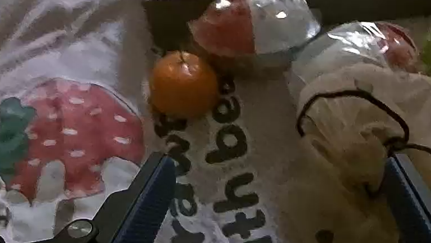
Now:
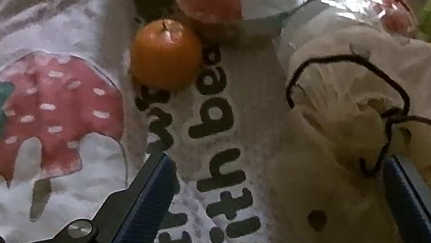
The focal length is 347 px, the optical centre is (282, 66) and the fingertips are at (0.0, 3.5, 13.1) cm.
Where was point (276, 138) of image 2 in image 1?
[287, 164]
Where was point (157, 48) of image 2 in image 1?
[175, 79]
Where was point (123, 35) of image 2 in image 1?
[141, 65]
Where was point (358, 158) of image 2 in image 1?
[362, 183]
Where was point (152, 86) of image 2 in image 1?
[170, 114]
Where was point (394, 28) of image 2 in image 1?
[397, 62]
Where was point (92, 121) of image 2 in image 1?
[113, 146]
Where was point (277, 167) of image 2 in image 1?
[288, 190]
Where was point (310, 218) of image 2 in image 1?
[318, 236]
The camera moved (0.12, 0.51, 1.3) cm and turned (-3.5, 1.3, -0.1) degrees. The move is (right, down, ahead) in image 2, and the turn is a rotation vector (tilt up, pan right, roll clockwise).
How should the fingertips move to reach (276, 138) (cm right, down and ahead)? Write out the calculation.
Match in image 1: (287, 164)
Lens distortion: small
Without the rotation = (287, 164) rotated by (3.5, -1.3, 0.1) degrees = (279, 141)
Parallax in x = 279 − 276 = 3 px, too small to triangulate
Estimated depth ≈ 16.4 cm
Right of the camera = (x − centre x) × depth / focal length = (276 − 282) × 16.4 / 347 = -0.3 cm
Down from the camera = (y − centre y) × depth / focal length = (138 − 66) × 16.4 / 347 = 3.4 cm
From the fingertips = (right, down, depth) − fingertips = (-0.3, 3.4, 16.4) − (0.0, 3.5, 13.1) = (-0.3, -0.1, 3.3) cm
Would closing now pinch that exact spot? no
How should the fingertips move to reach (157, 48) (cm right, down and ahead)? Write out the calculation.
Match in image 1: (175, 79)
Lens distortion: too large to triangulate
Estimated depth ≈ 16.1 cm
Right of the camera ≈ -6.1 cm
Down from the camera ≈ -0.9 cm
From the fingertips = (right, down, depth) − fingertips = (-6.1, -0.9, 16.1) − (0.0, 3.5, 13.1) = (-6.1, -4.4, 3.0) cm
Would closing now pinch that exact spot? no
